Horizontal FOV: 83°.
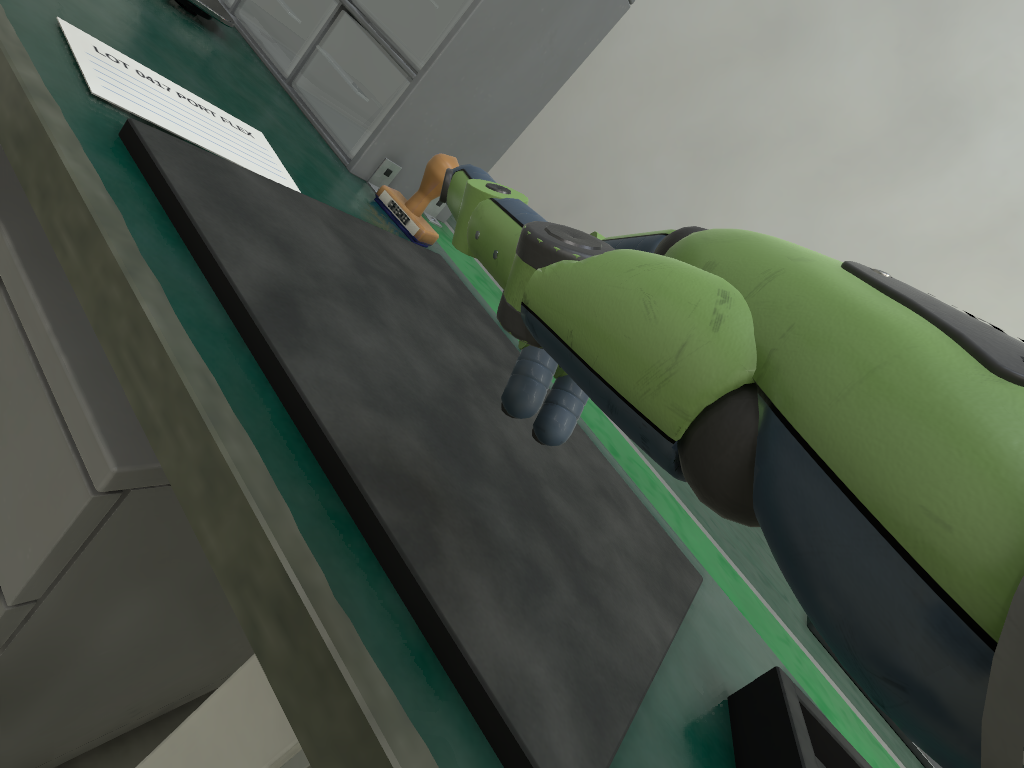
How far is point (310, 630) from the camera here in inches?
6.39

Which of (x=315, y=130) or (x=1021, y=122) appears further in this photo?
(x=1021, y=122)

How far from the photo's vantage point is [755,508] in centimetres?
7.3

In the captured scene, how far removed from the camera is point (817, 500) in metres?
0.061

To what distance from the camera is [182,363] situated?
195 millimetres

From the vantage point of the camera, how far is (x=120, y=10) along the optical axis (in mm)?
392

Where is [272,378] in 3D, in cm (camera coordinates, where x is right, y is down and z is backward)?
(-9.2, -0.2, -22.1)

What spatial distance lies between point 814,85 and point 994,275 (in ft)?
1.404

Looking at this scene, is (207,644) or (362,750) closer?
(362,750)

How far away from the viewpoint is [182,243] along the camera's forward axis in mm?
247

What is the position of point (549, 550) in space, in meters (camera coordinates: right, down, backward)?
(0.018, 0.078, -0.269)

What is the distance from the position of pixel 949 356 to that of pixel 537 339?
0.067 meters

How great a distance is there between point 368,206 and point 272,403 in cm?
32.2

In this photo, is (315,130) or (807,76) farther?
(807,76)

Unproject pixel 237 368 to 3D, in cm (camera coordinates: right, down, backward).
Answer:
(-10.2, -0.6, -21.4)

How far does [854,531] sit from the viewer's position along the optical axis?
5.7 cm

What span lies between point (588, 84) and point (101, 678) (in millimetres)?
1225

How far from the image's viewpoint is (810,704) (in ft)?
1.000

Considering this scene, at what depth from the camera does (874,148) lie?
0.954 metres

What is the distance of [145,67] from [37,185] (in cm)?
15.9

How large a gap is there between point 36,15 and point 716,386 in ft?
1.311

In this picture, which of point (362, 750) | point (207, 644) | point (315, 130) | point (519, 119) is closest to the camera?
point (362, 750)

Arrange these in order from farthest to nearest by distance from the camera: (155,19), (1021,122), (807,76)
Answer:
(807,76)
(1021,122)
(155,19)
